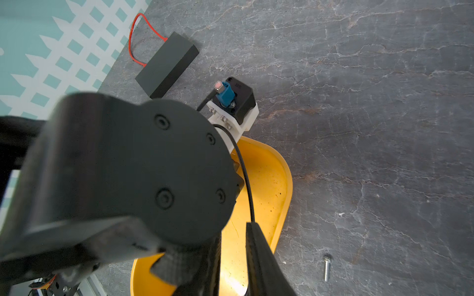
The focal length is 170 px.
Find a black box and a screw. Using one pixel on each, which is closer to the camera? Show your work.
Black box: pixel (178, 51), depth ≈ 40.7 cm
Screw: pixel (326, 258), depth ≈ 20.3 cm
Compare the depths: 20.3 < 40.7
Closer to the camera: screw
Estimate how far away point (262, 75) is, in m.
0.326
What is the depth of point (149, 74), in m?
0.423
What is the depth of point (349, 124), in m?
0.242
